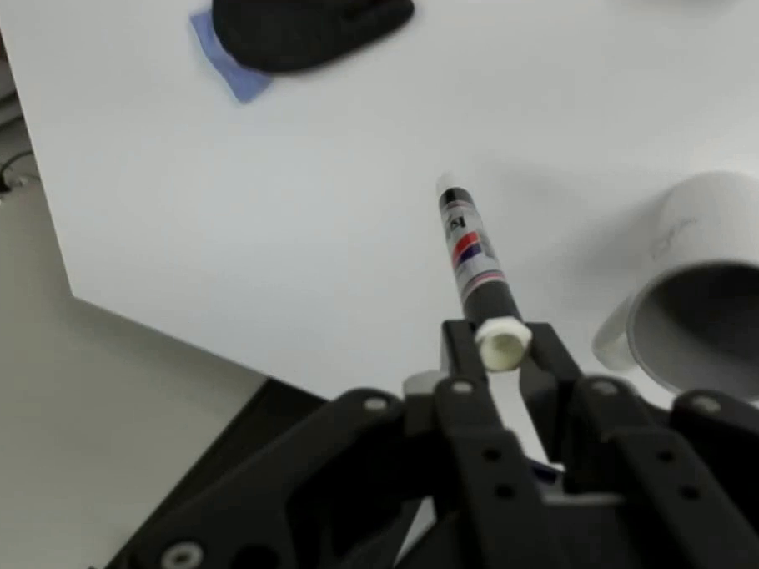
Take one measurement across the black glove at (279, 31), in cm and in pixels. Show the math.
True size ≈ 12.7 cm
Edge pixels: (216, 31), (394, 31)
Apparent size = 394 − 216 = 178 px
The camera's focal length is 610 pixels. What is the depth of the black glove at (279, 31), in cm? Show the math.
Distance from the camera = focal length × true size / apparent size = 610 × 12.7 / 178 = 43.5 cm
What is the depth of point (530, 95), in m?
0.40
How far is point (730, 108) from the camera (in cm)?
35.8
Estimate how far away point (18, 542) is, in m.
0.76
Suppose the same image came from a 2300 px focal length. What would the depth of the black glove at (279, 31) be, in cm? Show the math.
Distance from the camera = focal length × true size / apparent size = 2300 × 12.7 / 178 = 164.1 cm
